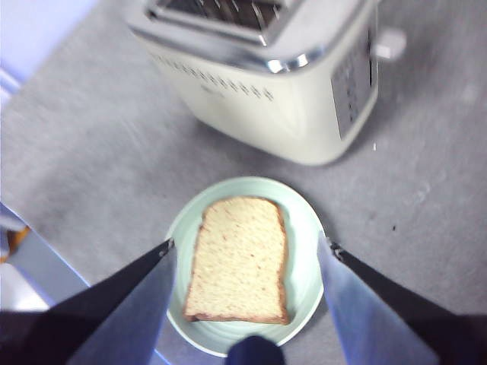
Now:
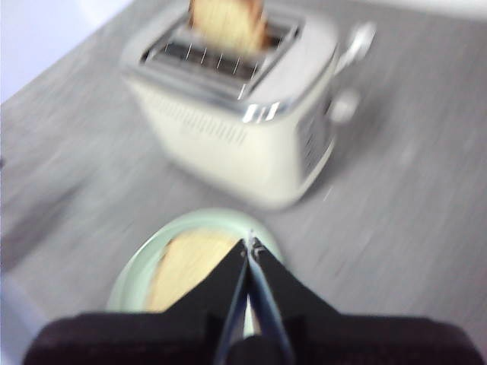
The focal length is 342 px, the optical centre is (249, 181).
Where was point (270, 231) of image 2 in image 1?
[310, 193]
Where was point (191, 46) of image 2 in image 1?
out of view
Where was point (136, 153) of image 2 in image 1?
[163, 118]
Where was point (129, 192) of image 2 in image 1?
[160, 160]
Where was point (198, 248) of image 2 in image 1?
[233, 217]
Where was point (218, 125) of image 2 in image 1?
[241, 83]
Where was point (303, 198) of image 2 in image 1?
[347, 154]
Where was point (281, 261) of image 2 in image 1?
[324, 225]
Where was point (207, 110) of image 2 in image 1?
[227, 67]
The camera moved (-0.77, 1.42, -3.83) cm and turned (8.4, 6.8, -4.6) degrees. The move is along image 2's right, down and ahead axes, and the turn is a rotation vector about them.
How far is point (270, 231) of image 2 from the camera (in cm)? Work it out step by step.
Match in image 1: (310, 193)
Lens distortion: small
Without the rotation = (310, 193) rotated by (-8.4, -6.8, 4.6) degrees = (266, 247)
Parallax in y = 247 - 231 = 16 px
Pixels from centre = 247 - 181 = 66 px
Depth = (focal length * move down - pixels from centre * move ahead) / parallax = (342 * 1.42 - 66 * (-3.83)) / 16 = (485.64 - (-252.78)) / 16 = 738.42 / 16 = 46.2 cm
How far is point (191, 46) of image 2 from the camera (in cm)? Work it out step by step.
Match in image 1: out of view, so can't triangulate
Estimated depth: about 43.1 cm
